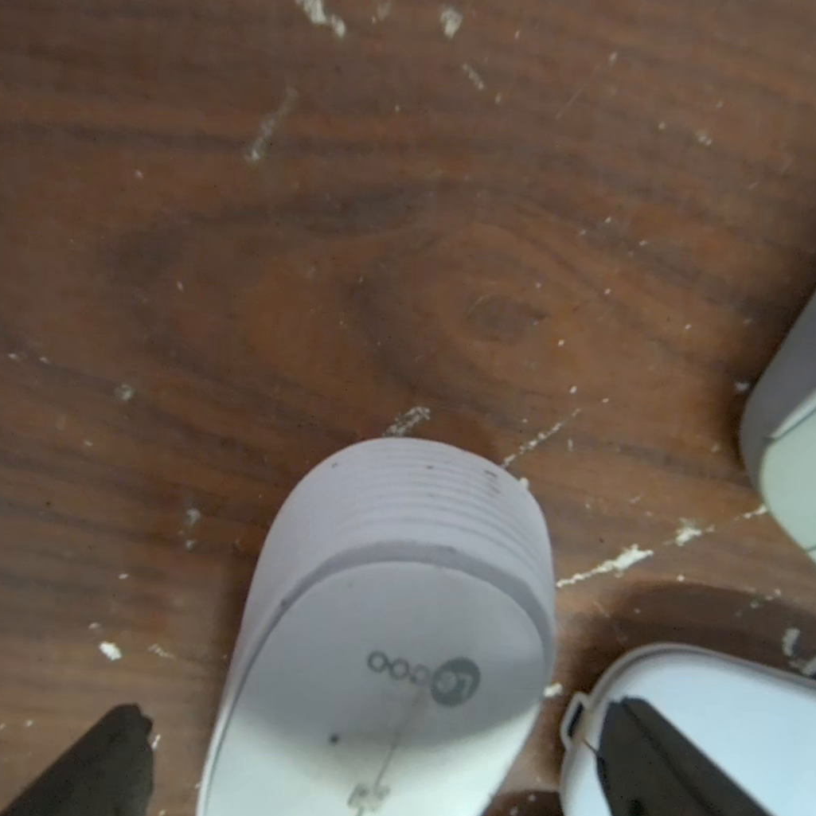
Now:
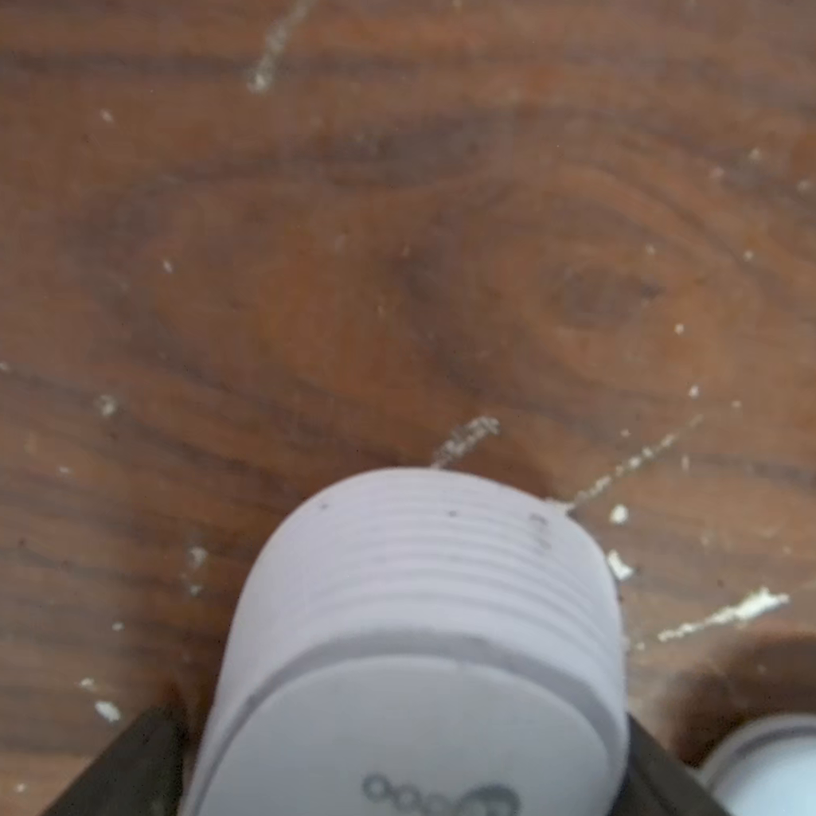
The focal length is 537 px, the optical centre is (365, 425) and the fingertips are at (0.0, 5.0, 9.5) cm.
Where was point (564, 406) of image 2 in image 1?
[478, 399]
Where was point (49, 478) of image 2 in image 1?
[75, 450]
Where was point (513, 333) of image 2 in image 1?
[440, 343]
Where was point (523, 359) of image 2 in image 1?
[448, 363]
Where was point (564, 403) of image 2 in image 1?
[478, 397]
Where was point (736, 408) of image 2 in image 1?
[605, 403]
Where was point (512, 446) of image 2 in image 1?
[441, 429]
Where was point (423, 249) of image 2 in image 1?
[373, 279]
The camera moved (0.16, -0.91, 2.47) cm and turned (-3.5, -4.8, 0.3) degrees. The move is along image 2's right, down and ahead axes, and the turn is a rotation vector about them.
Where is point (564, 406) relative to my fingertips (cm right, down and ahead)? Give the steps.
Match in image 1: (478, 399)
Lens distortion: small
Without the rotation = (478, 399) rotated by (3.5, 4.8, -0.3) degrees = (526, 364)
Shift in y = 364 - 406 = -42 px
Pixels from centre = 364 - 425 = -61 px
Depth = (focal length * move down - pixels from centre * move ahead) / shift = (537 * (-0.91) - (-61) * 2.47) / (-42) = (-488.67 - (-150.67)) / (-42) = -338 / (-42) = 8.0 cm
Right of the camera = (x - centre x) * depth / focal length = (564 - 365) * 8.0 / 537 = 3.0 cm
Down from the camera = (y - centre y) * depth / focal length = (406 - 425) * 8.0 / 537 = -0.3 cm
Offset = (right, down, depth) - fingertips = (3.0, -0.3, 8.0) - (0.0, 5.0, 9.5) = (3.0, -5.3, -1.5) cm
Between the fingers? no
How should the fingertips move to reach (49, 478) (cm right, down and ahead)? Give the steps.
Match in image 1: (75, 450)
Lens distortion: small
Without the rotation = (75, 450) rotated by (3.5, 4.8, -0.3) degrees = (131, 418)
Shift in x = 131 - 49 = 82 px
Pixels from centre = 131 - 365 = -234 px
Depth = (focal length * move right - pixels from centre * move ahead) / shift = (537 * 0.16 - (-234) * 2.47) / 82 = (85.92 - (-577.98)) / 82 = 663.9 / 82 = 8.1 cm
Right of the camera = (x - centre x) * depth / focal length = (49 - 365) * 8.1 / 537 = -4.8 cm
Down from the camera = (y - centre y) * depth / focal length = (478 - 425) * 8.1 / 537 = 0.8 cm
Offset = (right, down, depth) - fingertips = (-4.8, 0.8, 8.1) - (0.0, 5.0, 9.5) = (-4.8, -4.2, -1.4) cm
Between the fingers? no
